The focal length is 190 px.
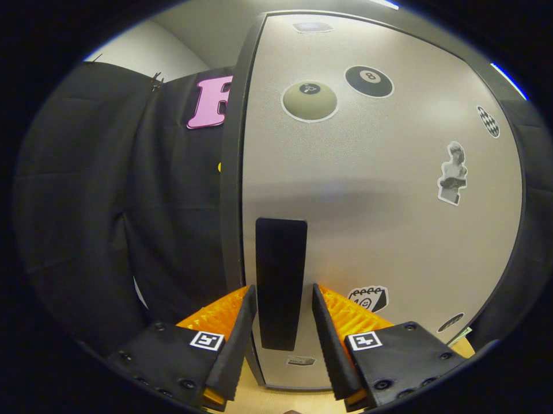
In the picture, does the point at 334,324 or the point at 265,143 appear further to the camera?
the point at 265,143

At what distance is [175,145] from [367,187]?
2.098ft

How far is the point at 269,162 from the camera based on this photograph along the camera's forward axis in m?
0.141

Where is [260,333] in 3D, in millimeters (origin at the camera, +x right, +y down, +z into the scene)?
(-19, 150, 150)

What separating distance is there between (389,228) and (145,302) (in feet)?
3.131

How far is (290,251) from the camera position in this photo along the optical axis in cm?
13.9

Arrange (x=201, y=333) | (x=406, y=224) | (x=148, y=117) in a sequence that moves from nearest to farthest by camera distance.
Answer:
(x=201, y=333) < (x=406, y=224) < (x=148, y=117)

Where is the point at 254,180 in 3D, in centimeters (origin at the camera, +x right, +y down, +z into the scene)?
(-1.7, -2.4, 14.4)

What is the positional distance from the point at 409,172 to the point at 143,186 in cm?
73.1

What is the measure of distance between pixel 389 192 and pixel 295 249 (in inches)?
3.55

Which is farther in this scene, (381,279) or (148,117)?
(148,117)

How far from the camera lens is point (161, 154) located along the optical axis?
541 mm

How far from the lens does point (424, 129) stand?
109mm

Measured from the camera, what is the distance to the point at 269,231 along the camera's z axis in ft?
0.460

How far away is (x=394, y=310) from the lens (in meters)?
0.135

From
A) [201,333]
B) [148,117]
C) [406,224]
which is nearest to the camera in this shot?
[201,333]

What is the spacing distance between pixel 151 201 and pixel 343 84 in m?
0.675

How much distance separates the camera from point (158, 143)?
533 mm

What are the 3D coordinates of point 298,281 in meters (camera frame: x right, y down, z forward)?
(0.018, 0.071, 0.142)

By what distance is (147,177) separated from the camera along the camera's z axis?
1.773ft

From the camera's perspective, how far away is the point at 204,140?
56.5 cm
